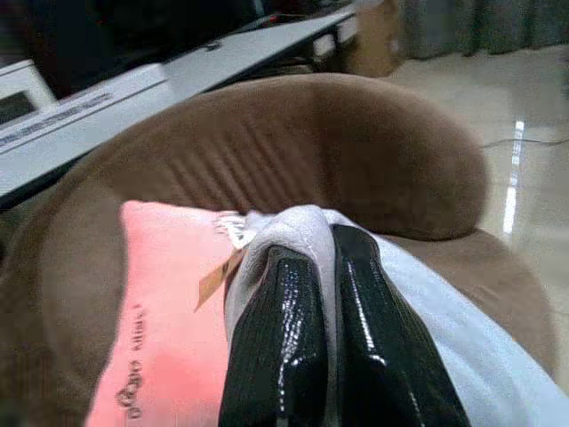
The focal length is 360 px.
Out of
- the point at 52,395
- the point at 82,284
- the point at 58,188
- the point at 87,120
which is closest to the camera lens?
the point at 52,395

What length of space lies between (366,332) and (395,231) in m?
0.706

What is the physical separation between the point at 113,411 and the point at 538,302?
1.977 ft

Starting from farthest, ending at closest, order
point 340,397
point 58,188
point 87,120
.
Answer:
1. point 87,120
2. point 58,188
3. point 340,397

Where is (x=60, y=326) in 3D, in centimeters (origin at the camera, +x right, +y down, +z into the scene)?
(-31.3, 15.4, 49.5)

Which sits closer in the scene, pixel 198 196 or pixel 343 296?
pixel 343 296

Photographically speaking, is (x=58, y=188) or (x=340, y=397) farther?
(x=58, y=188)

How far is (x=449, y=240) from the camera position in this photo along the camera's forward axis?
687 millimetres

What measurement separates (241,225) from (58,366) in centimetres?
32.7

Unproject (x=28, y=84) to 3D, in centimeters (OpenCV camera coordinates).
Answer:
(-89.1, -44.9, 124.0)

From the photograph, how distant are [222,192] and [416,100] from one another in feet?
1.321

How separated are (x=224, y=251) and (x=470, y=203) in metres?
0.437

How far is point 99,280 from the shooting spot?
1.809 ft

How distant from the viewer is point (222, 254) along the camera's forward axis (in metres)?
0.576

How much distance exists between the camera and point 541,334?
0.509m

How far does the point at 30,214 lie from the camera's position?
617 mm

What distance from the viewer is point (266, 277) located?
0.073 metres

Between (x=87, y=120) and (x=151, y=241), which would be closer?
(x=151, y=241)

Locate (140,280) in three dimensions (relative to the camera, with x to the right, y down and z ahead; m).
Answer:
(-0.222, 0.100, 0.543)

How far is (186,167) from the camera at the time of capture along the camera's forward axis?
701 mm

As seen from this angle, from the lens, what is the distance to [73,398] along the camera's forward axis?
45.6cm

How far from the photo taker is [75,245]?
0.575 metres

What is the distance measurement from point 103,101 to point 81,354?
820 mm
